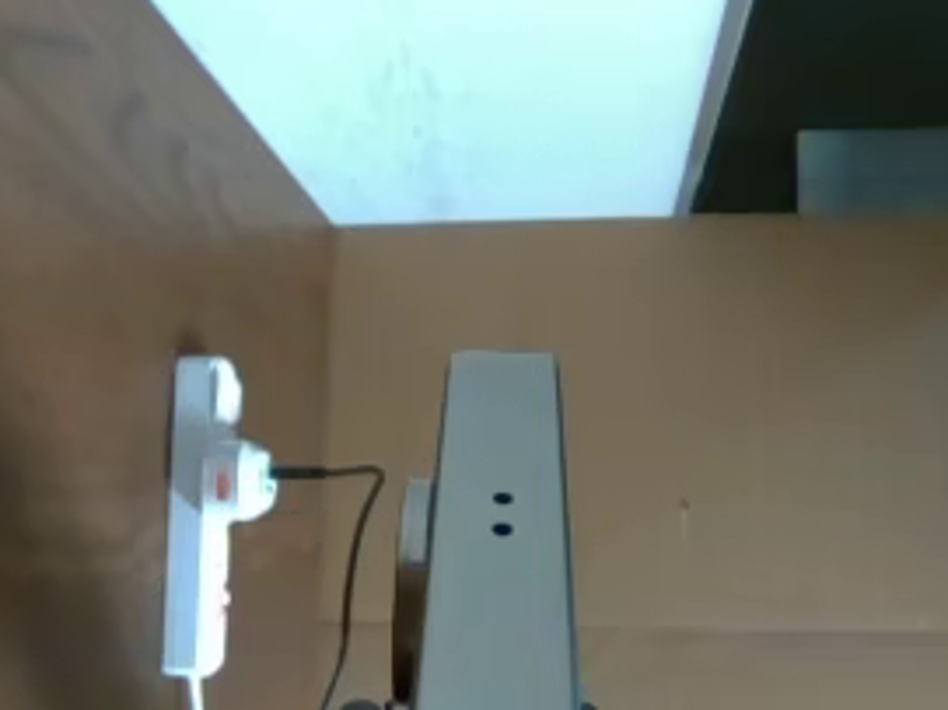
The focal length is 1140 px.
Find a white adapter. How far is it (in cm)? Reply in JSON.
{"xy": [225, 466], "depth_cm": 71.3}
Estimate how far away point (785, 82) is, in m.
1.01
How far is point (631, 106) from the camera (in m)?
0.90
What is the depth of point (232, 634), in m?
0.86
